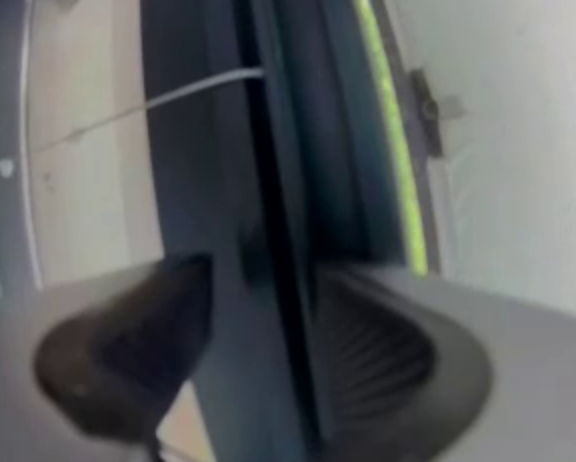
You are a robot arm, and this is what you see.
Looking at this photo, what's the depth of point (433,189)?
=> 36.9 centimeters
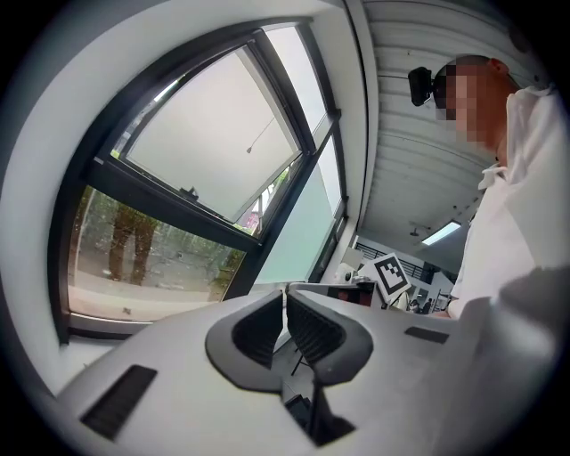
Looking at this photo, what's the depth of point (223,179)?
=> 77.8 centimeters
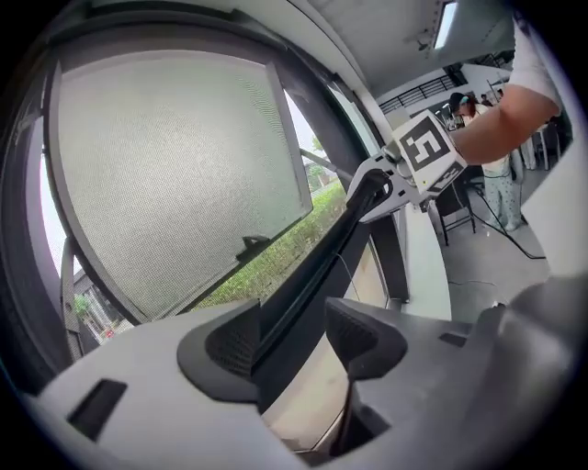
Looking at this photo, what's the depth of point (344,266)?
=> 25.7 centimeters
